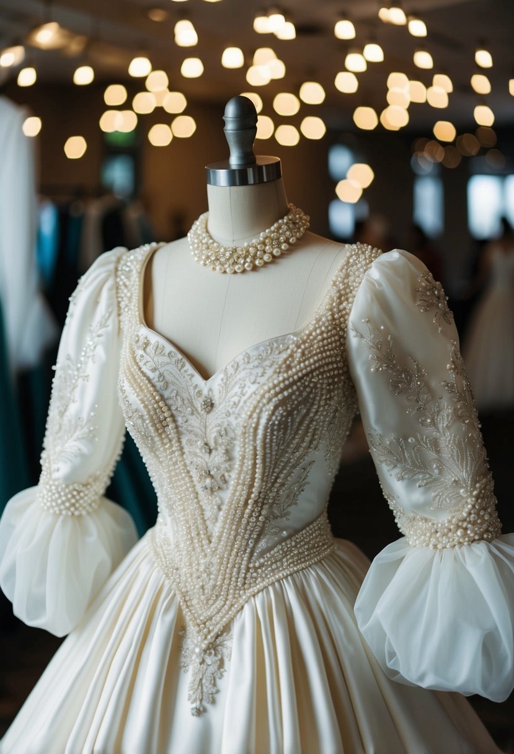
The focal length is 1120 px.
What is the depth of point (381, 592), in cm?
138.7
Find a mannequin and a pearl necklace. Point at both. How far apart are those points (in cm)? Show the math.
Mannequin: pixel (240, 296), depth ≈ 147.7 cm
Pearl necklace: pixel (247, 250), depth ≈ 148.7 cm
Difference in the image plane ≈ 6.2 cm
Depth difference = 148.7 - 147.7 = 1.0 cm
Total distance = √(difference in the image plane² + depth difference²) = √(6.2² + 1.0²) = 6.3 cm
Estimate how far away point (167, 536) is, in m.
1.494
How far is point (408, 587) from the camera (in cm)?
135.5
